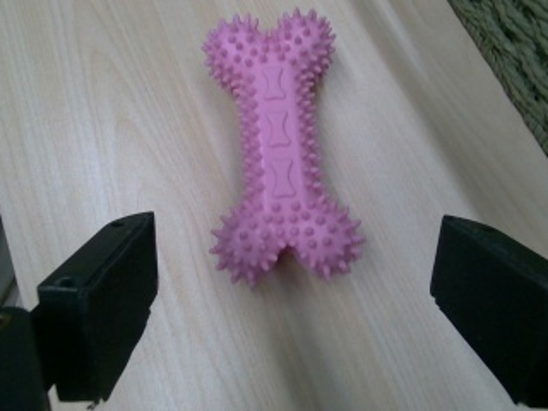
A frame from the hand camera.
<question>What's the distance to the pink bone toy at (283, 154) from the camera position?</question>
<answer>The depth is 0.14 meters.</answer>
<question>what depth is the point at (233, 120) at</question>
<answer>The point at (233, 120) sits about 0.18 meters away.</answer>
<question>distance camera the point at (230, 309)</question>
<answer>0.16 meters, roughly.</answer>
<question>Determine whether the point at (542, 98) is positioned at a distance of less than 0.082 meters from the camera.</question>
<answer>no</answer>
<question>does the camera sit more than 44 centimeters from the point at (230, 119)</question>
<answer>no</answer>
